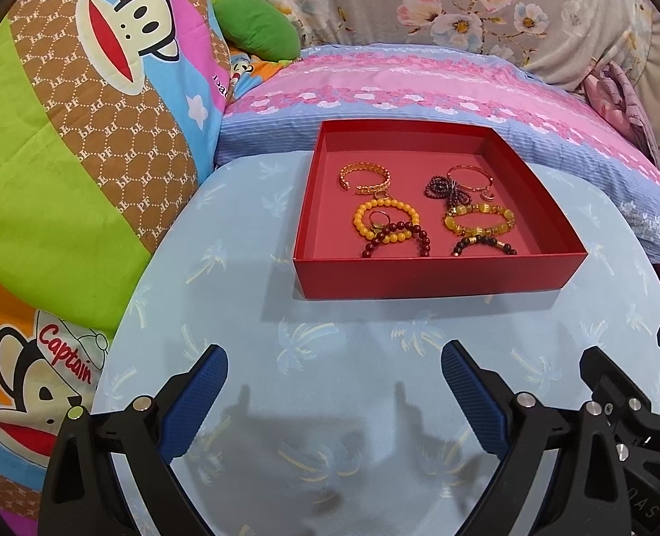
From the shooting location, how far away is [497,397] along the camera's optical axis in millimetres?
63

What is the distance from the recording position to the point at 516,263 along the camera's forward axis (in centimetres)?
16.5

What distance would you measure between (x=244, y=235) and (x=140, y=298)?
5.07 inches

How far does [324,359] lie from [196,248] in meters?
0.18

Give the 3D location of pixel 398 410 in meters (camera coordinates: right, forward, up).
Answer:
(0.044, 0.156, -0.091)

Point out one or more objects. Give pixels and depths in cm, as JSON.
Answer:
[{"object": "red tray", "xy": [439, 279], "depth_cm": 18.3}]

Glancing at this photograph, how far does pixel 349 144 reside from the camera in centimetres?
34.5

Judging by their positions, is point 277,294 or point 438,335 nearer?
point 438,335

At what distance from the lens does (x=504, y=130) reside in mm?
337

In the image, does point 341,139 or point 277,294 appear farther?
point 341,139

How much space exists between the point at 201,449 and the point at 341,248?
200 mm

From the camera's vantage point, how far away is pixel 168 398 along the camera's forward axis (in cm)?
6.5

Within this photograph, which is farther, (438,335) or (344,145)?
(344,145)

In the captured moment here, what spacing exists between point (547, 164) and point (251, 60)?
2.476 ft

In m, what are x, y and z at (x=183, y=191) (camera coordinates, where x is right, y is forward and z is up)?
(-0.193, 0.318, 0.101)

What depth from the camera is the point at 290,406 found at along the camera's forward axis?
6.48 inches

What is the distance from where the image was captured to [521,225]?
0.795 ft

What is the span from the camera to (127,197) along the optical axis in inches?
9.18
